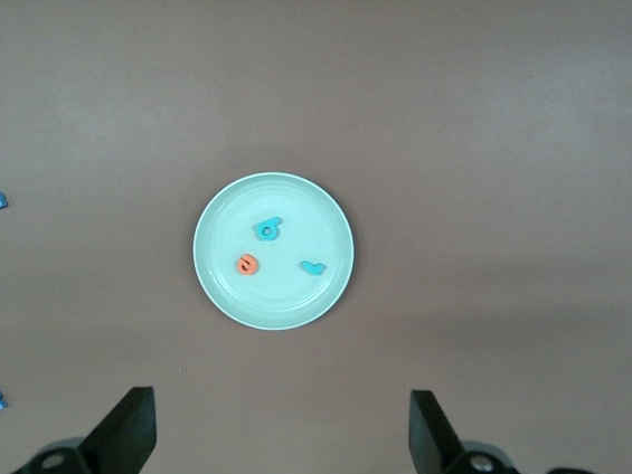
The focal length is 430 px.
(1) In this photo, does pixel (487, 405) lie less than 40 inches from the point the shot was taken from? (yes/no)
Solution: Yes
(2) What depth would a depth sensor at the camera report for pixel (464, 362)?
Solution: 22.7 inches
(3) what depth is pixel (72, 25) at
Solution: 20.6 inches
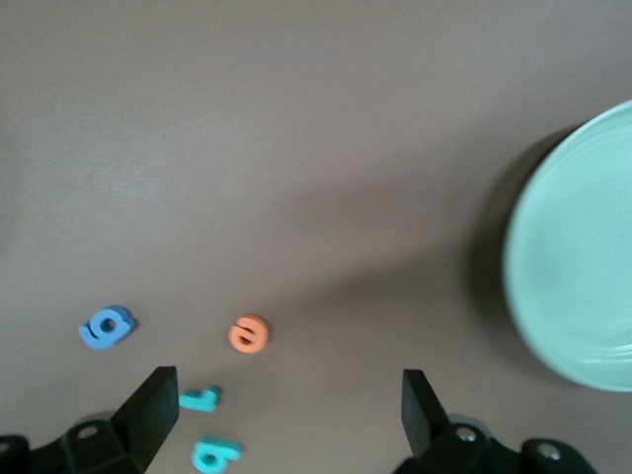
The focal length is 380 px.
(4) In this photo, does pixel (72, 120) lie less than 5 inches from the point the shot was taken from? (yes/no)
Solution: No
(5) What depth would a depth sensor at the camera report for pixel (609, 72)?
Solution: 9.9 inches
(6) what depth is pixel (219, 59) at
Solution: 9.6 inches
